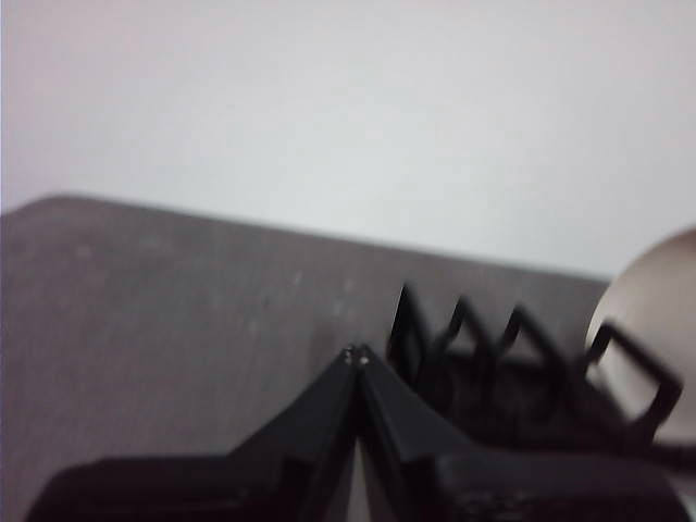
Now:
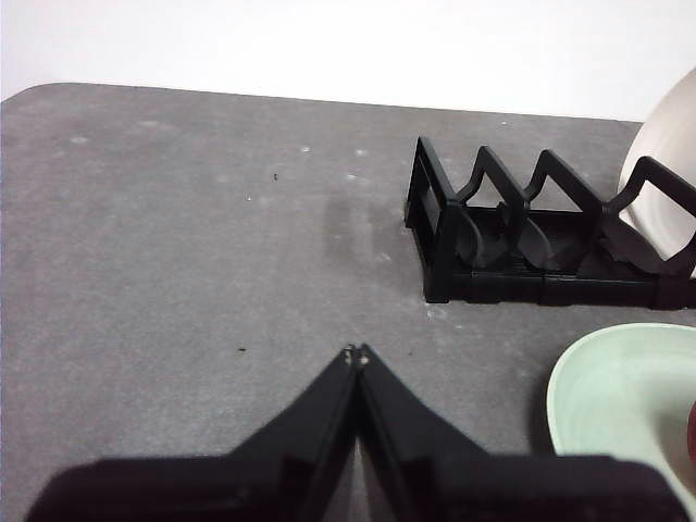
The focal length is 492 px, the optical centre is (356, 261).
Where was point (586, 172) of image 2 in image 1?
[556, 326]
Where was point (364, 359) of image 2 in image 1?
on the gripper
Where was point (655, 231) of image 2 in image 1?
[620, 389]
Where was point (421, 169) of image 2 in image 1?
[405, 312]
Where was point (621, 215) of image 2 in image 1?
[588, 371]
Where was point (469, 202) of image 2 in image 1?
[447, 348]
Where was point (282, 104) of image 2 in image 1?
[279, 233]
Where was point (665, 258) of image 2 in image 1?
[629, 418]
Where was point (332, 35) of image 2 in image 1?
[331, 179]
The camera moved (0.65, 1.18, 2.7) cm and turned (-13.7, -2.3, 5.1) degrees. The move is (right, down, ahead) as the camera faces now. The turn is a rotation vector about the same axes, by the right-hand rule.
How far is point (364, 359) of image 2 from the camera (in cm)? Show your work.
Match in image 1: it moves with the camera, so can't triangulate
Depth by eye ≈ 11.8 cm
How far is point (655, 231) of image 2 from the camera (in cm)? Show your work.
Match in image 1: (620, 389)
Lens distortion: small
With the camera's turn undone = (620, 389) rotated by (13.7, 2.3, -5.1) degrees = (644, 246)
Shift in y = 246 − 231 = 15 px
Pixels from centre = 246 − 261 = -15 px
Depth = (focal length × move down − pixels from centre × move ahead) ÷ shift = (492 × 1.18 − (-15) × 2.7) ÷ 15 = (580.56 − (-40.5)) ÷ 15 = 621.06 ÷ 15 = 41.4 cm
